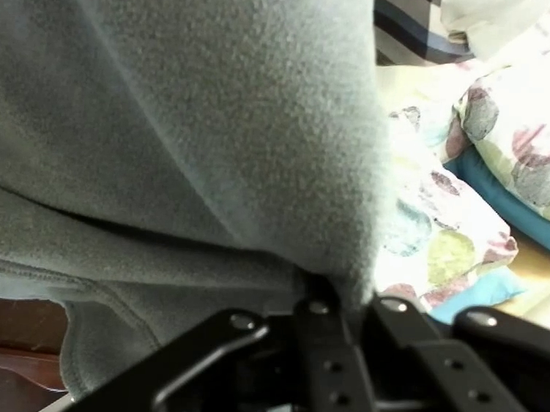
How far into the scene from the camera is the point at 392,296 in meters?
0.135

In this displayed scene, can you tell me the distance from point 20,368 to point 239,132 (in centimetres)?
56.6

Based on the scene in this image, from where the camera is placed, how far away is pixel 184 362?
0.341ft

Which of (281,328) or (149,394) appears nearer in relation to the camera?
(149,394)

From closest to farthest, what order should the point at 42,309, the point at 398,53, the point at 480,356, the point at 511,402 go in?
the point at 511,402
the point at 480,356
the point at 398,53
the point at 42,309

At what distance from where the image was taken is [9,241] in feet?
0.541

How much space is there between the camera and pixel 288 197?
5.02 inches

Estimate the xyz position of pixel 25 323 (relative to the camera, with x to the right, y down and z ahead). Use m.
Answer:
(-0.267, 0.126, 0.552)

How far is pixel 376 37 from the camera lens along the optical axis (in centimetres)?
47.1

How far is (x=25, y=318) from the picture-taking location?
1.800 feet

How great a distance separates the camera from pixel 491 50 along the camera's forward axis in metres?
0.458

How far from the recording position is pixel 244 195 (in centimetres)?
13.1

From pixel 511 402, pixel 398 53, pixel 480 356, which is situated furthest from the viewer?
pixel 398 53

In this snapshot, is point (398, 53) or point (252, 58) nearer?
point (252, 58)

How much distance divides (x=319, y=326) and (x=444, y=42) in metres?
0.383

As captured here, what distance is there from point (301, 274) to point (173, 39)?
7.1cm

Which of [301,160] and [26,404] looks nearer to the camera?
[301,160]

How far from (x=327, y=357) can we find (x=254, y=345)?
0.066 ft

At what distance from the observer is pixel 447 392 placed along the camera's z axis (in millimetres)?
92

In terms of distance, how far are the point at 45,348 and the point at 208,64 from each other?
561mm

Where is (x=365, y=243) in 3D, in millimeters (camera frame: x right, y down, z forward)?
(22, 9, 132)

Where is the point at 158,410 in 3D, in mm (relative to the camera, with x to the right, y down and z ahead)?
(-20, 36, 91)

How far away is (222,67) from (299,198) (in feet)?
0.114
